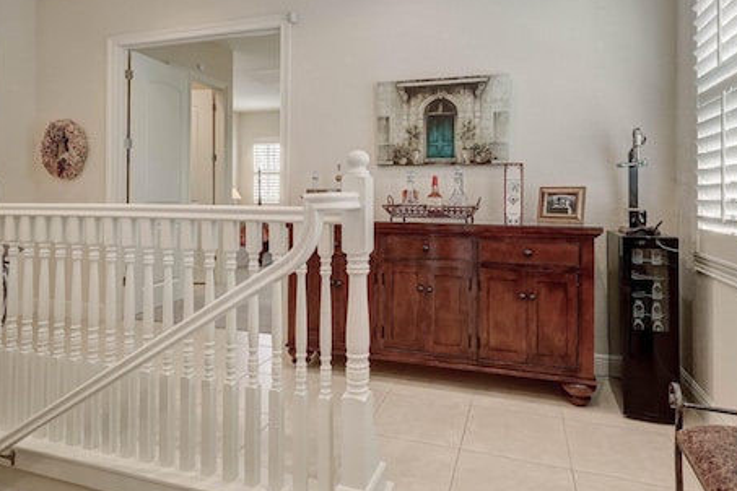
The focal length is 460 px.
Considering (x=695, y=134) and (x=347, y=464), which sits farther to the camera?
(x=695, y=134)

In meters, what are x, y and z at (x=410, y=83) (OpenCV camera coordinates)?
(0.28, -1.09, 3.01)

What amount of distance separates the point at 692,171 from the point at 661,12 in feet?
3.22

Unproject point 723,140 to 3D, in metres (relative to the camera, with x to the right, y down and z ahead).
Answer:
(1.53, -0.46, 1.96)

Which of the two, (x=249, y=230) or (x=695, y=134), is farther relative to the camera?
(x=695, y=134)

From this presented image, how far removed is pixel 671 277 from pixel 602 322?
25.8 inches

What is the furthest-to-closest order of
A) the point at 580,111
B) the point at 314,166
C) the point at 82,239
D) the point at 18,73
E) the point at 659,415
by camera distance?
the point at 18,73 > the point at 314,166 > the point at 580,111 > the point at 659,415 > the point at 82,239

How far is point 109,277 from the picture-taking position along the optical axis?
184 cm

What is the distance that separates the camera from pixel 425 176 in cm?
307

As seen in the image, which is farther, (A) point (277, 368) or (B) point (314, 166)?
(B) point (314, 166)

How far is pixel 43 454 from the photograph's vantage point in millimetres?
2033

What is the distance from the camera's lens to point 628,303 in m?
2.31

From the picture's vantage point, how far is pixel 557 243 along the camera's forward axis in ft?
7.99

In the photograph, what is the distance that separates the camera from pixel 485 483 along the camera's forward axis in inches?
72.0

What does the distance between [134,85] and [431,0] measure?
2.68 m

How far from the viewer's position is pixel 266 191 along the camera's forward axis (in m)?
10.0

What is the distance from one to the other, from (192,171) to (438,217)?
3784 mm

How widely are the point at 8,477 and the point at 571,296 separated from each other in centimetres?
273

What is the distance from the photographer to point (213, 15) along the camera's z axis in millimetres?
3505

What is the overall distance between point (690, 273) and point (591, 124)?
991mm

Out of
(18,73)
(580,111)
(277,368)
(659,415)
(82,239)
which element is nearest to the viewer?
(277,368)

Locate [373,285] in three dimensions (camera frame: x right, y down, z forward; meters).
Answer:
(0.03, 0.23, 2.78)

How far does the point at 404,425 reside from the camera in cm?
230
